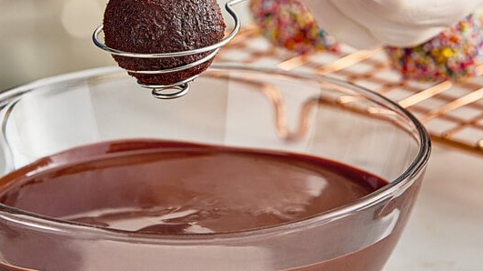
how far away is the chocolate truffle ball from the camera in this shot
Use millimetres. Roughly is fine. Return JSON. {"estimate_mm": 379}
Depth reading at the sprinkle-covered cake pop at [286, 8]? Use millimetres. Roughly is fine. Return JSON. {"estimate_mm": 560}
